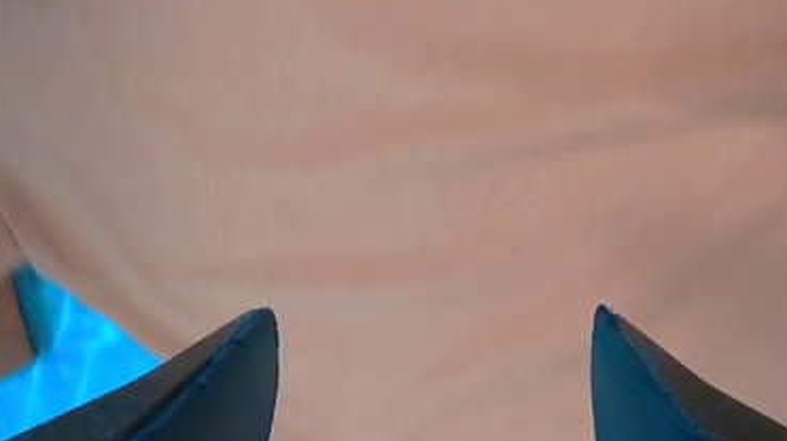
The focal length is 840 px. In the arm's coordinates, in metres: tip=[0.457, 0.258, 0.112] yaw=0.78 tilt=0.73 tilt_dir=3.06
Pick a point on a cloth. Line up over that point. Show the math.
Cloth: at (431, 39)
Going straight down, the gripper lands at: (621, 191)
Error right in the image: about -0.059 m
Error up in the image: about 0.037 m
Image right, in the arm's axes = (cos(yaw), sin(yaw)) = (cos(0.78), sin(0.78)) = (0.711, 0.703)
Image up, in the arm's axes = (-sin(yaw), cos(yaw)) = (-0.703, 0.711)
Move = error right * image right + error up * image up = -0.059 * (0.711, 0.703) + 0.037 * (-0.703, 0.711) = (-0.068, -0.015) m
New position = tip + move = (0.457, 0.258) + (-0.068, -0.015) = (0.389, 0.243) m
Distance to move = sqrt((-0.068)^2 + (-0.015)^2) = 0.070 m
Lined up to begin with (within 0.02 m)? 0.070 >= 0.02, so no
